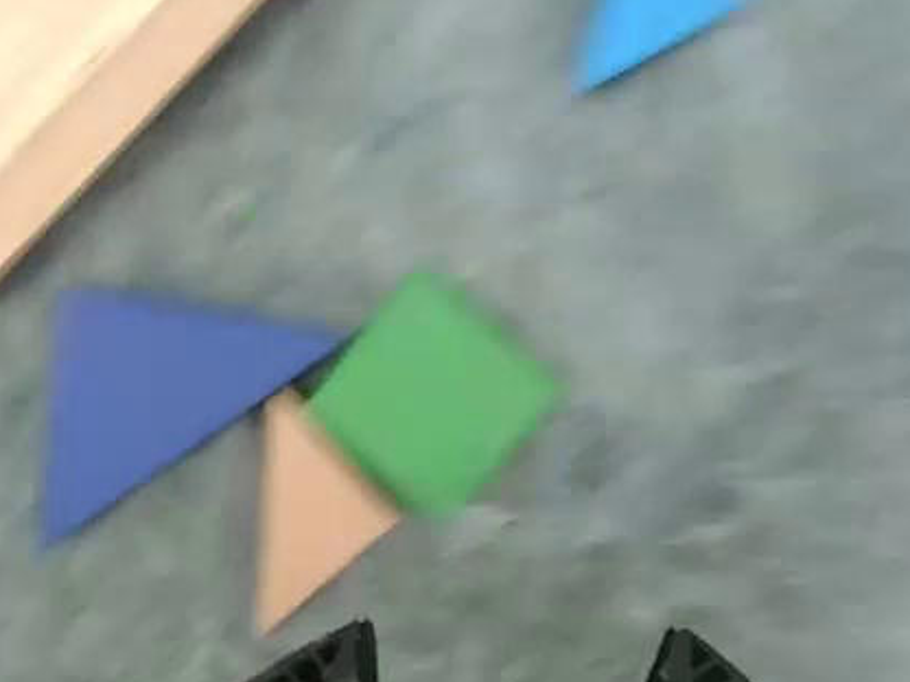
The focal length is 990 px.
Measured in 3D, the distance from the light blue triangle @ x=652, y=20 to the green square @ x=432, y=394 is 8 cm.
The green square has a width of 4 cm.
